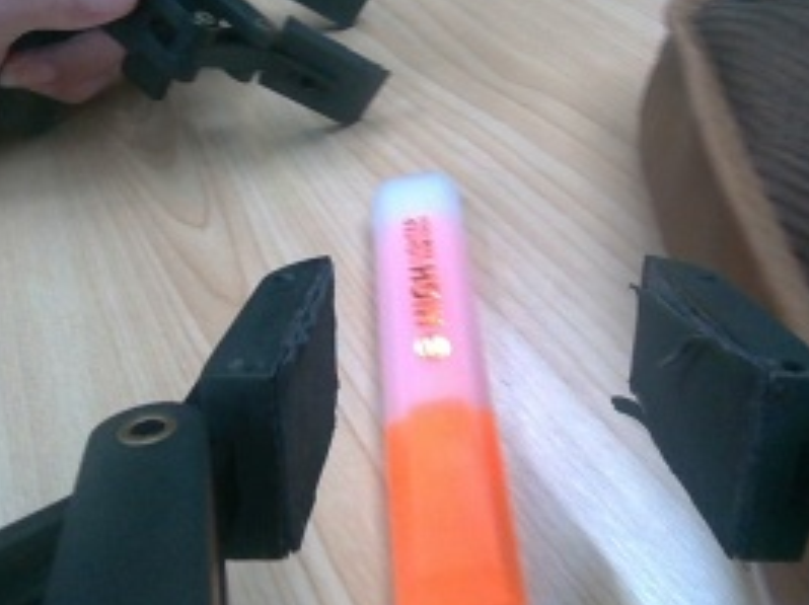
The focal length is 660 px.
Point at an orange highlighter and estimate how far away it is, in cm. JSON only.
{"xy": [457, 563], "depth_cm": 12.0}
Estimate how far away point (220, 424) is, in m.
0.071
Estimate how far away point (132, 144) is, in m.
0.251
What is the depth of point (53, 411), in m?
0.171
